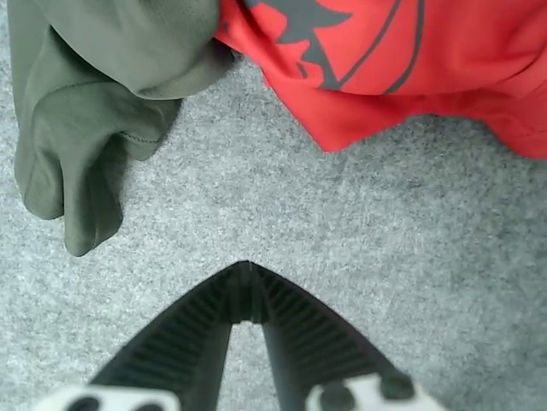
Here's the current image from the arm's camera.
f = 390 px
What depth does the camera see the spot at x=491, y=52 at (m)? 0.160
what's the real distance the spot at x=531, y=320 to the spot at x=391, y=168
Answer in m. 0.128
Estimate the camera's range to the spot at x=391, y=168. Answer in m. 0.219
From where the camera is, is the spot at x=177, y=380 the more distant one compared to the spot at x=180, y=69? Nope
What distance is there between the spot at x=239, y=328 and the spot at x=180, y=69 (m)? 0.162
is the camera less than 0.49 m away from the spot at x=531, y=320 Yep
